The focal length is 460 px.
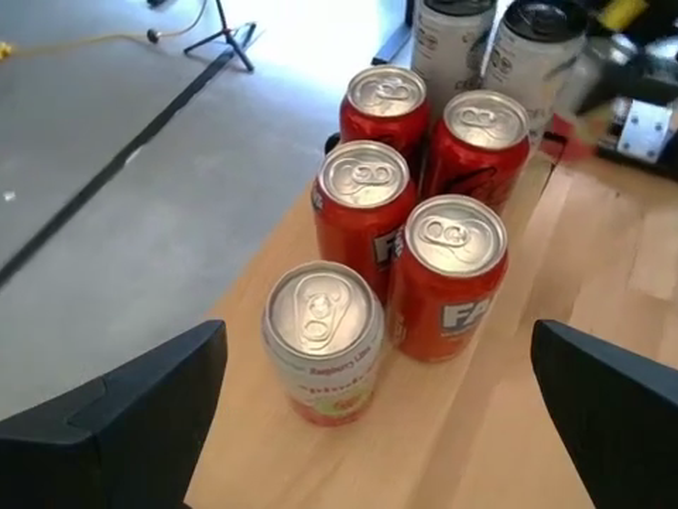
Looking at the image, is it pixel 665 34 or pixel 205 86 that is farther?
pixel 205 86

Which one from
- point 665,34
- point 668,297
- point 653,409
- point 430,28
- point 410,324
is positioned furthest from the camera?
point 668,297

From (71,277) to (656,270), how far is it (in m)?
1.591

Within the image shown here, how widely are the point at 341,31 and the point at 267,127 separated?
751mm

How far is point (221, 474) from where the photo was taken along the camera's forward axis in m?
0.297

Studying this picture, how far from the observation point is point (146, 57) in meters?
2.173

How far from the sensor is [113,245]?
1568 millimetres

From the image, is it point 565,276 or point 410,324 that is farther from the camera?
point 565,276

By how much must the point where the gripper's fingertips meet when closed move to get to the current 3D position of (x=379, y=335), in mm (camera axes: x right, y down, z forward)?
(12, 22, 129)

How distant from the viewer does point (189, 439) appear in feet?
0.286

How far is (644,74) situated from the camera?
0.381 m

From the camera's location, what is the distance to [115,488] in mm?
63

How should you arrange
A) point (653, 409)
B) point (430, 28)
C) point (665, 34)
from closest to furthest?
1. point (653, 409)
2. point (430, 28)
3. point (665, 34)

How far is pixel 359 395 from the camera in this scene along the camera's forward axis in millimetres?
270

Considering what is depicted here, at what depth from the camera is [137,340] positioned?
136.6cm

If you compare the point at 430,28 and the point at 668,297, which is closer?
the point at 430,28

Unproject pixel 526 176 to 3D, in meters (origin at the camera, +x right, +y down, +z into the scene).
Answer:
(0.173, -0.073, 0.426)

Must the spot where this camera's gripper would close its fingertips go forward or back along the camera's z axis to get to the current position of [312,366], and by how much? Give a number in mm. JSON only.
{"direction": "forward", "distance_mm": 117}

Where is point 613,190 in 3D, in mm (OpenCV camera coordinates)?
(359, -84, 601)

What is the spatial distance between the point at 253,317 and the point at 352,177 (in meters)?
0.147

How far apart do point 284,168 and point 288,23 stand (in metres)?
1.009

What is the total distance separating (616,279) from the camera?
1.738ft

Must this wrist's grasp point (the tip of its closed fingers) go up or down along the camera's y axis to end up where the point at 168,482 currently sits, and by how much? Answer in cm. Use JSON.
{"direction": "down", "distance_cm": 2.0}

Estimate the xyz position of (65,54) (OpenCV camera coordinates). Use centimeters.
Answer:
(-134.2, -98.1, 221.1)

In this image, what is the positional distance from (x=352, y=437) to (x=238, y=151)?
1.638m

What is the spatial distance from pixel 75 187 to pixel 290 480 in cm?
178.2

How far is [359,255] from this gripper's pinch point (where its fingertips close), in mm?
182
